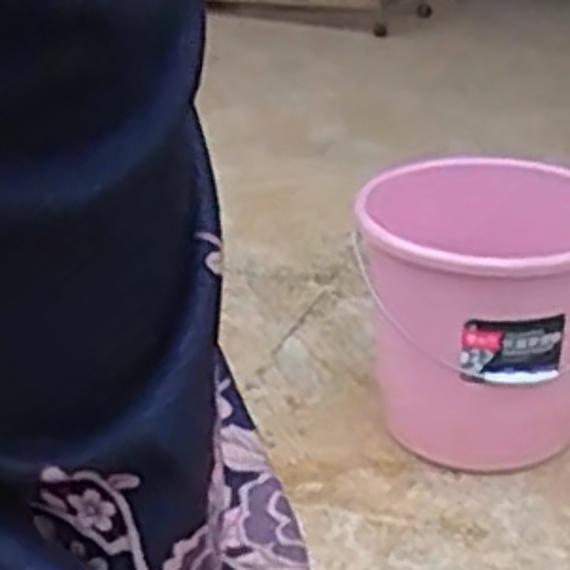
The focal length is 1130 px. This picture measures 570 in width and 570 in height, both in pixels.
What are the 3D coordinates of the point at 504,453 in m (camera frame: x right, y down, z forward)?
(0.297, 0.227, 1.494)

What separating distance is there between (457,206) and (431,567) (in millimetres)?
446

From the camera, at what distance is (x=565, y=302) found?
133.0 cm

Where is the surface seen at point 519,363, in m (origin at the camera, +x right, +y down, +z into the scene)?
(0.278, 0.092, 1.317)

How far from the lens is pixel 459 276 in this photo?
52.59 inches

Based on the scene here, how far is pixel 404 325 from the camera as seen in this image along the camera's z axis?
1363 millimetres

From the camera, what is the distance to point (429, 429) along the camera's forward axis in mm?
1516

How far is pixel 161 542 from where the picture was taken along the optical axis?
0.928 ft

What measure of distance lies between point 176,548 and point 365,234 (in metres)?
1.112

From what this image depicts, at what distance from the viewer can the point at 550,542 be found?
1.306 m

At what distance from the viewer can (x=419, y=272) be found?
1.354 meters

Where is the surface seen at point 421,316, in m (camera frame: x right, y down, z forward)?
(0.165, 0.037, 1.353)

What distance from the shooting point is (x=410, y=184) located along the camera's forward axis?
4.663ft

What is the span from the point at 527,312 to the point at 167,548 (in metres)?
1.097

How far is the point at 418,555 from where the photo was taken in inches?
50.73

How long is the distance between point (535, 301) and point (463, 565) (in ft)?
1.067
